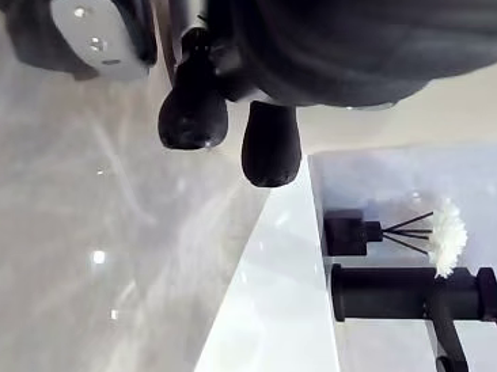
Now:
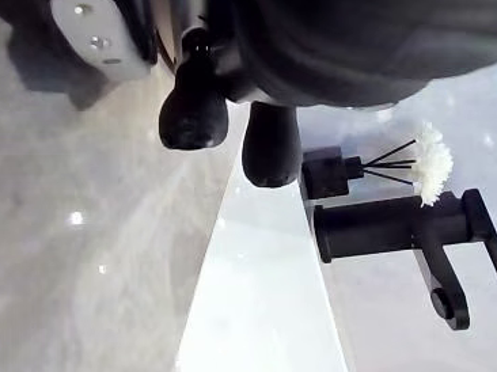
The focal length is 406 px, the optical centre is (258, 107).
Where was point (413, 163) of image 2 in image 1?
[430, 233]
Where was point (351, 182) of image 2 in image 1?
[369, 245]
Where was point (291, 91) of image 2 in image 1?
on the gripper
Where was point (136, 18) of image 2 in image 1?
on the gripper
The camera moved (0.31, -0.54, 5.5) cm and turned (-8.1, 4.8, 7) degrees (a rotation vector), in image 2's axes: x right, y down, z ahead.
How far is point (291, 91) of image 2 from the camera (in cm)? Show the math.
Match in image 1: it moves with the camera, so can't triangulate
Estimated depth ≈ 7.5 cm
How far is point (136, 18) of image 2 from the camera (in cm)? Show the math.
Match in image 1: it moves with the camera, so can't triangulate
Estimated depth ≈ 9.3 cm
